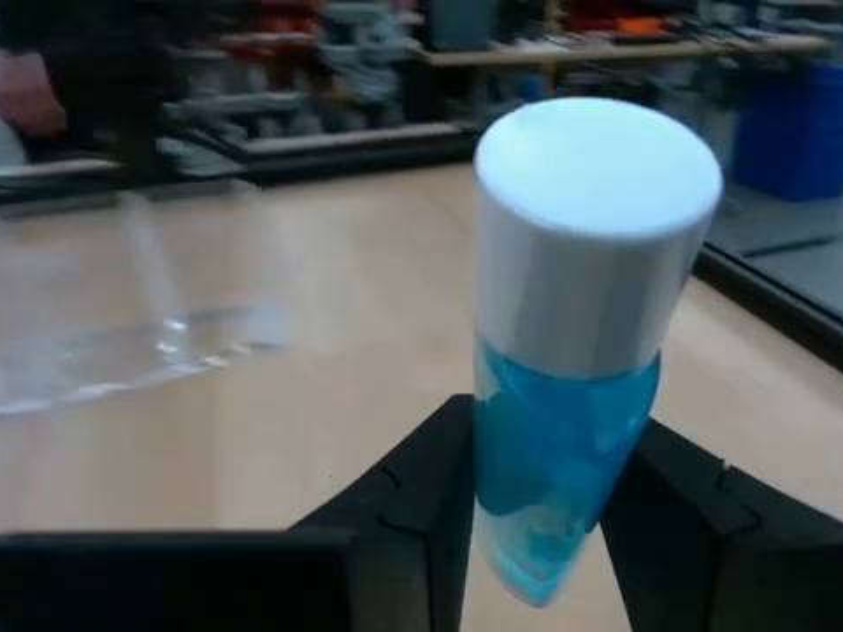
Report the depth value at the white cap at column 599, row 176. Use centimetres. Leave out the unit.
5.5
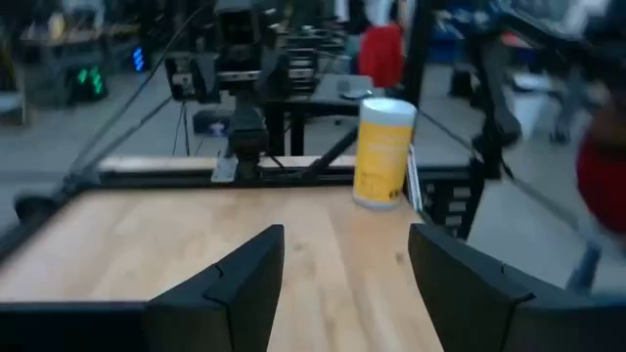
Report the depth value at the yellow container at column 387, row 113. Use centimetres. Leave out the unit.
58.7
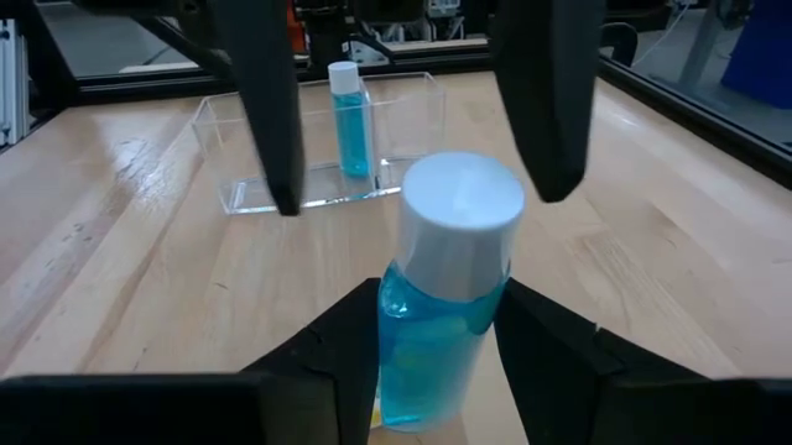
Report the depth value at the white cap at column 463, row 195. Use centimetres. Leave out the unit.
7.1
